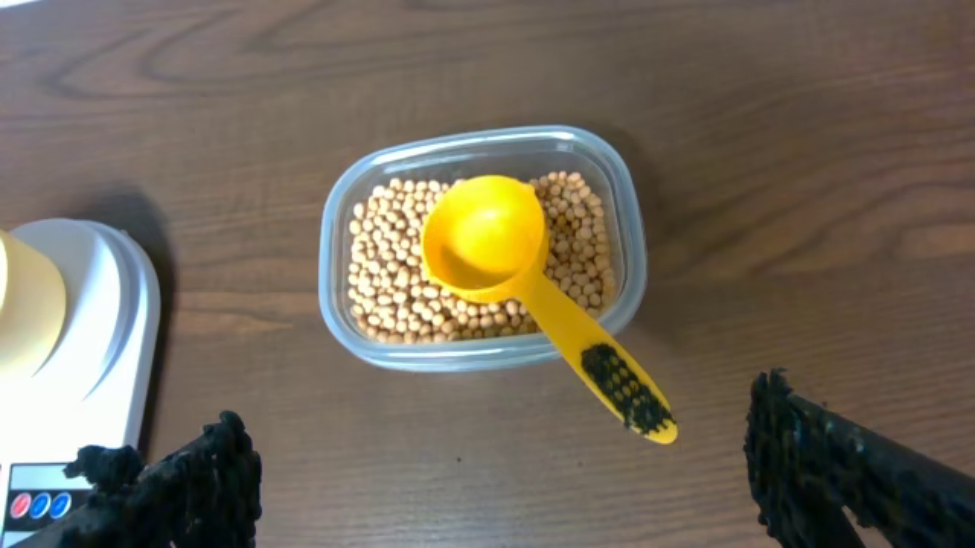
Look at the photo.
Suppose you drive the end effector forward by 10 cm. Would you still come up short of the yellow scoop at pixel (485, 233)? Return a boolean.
true
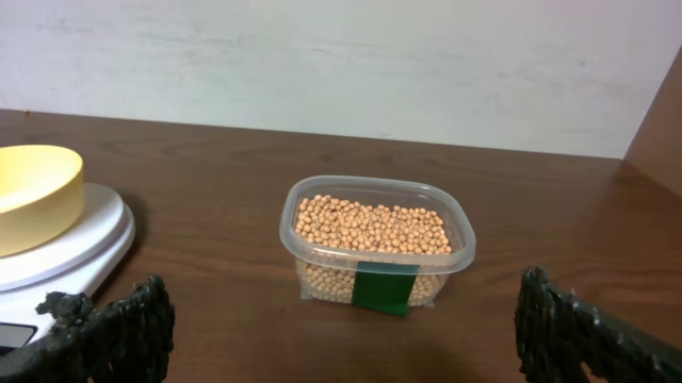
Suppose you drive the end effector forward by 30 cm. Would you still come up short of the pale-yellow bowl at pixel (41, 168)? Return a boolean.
false
